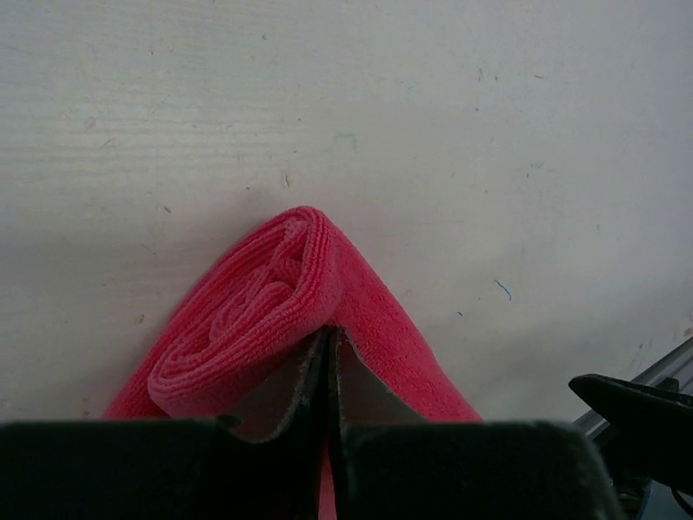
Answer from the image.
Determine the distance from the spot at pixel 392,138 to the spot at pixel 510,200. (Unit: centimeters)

Looks like 10.6 cm.

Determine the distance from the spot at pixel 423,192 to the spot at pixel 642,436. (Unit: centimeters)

Looks like 14.5 cm.

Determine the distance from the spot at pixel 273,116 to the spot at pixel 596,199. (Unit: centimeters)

Looks like 28.8 cm.

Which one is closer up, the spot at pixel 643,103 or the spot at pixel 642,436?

The spot at pixel 642,436 is nearer.

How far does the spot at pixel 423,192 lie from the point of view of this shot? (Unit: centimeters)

The camera is 22.7 cm from the spot at pixel 423,192.

